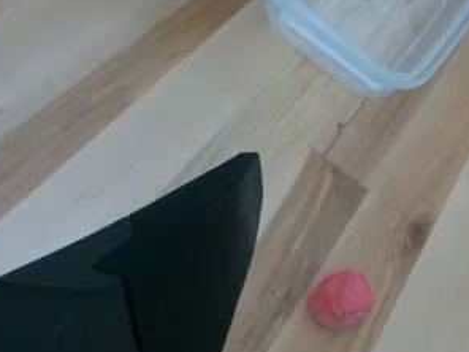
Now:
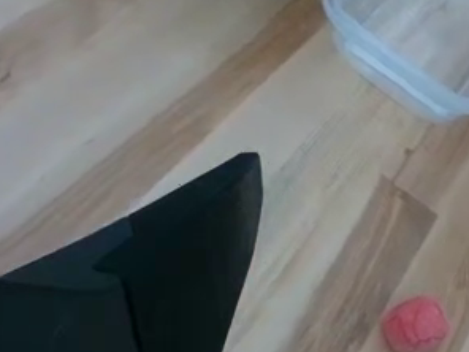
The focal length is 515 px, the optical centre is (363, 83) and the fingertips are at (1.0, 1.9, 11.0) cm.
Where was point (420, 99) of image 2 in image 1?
[354, 73]
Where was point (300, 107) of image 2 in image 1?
[230, 78]
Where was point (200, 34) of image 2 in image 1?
out of view
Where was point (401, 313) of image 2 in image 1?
[328, 286]
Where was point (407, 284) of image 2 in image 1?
[336, 258]
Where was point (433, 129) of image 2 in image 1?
[367, 103]
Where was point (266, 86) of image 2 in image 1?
[196, 55]
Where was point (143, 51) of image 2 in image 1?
[60, 15]
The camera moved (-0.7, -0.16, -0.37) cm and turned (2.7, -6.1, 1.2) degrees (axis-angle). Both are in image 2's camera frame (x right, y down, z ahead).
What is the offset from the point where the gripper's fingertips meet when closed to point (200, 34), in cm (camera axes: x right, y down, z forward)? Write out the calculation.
In image 1: out of view, so can't triangulate
Estimated depth ≈ 32.4 cm
Right of the camera = (x - centre x) × depth / focal length = (200 - 363) × 32.4 / 515 = -10.3 cm
Down from the camera = (y - centre y) × depth / focal length = (34 - 83) × 32.4 / 515 = -3.1 cm
Offset = (right, down, depth) - fingertips = (-10.3, -3.1, 32.4) - (1.0, 1.9, 11.0) = (-11.3, -5.0, 21.4) cm
Between the fingers? no
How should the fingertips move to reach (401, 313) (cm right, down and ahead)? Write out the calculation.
In image 1: (328, 286)
Lens distortion: small
With the camera's turn undone = (328, 286) rotated by (-2.7, 6.1, -1.2) degrees = (387, 314)
Parallax in x = 387 - 401 = -14 px
Pixels from centre = 387 - 363 = 24 px
Depth = (focal length × move right - pixels from centre × move ahead) / parallax = (515 × (-0.7) - 24 × (-0.37)) / (-14) = (-360.5 - (-8.88)) / (-14) = -351.62 / (-14) = 25.1 cm
Right of the camera = (x - centre x) × depth / focal length = (401 - 363) × 25.1 / 515 = 1.9 cm
Down from the camera = (y - centre y) × depth / focal length = (313 - 83) × 25.1 / 515 = 11.2 cm
Offset = (right, down, depth) - fingertips = (1.9, 11.2, 25.1) - (1.0, 1.9, 11.0) = (0.9, 9.3, 14.1) cm
Between the fingers? no
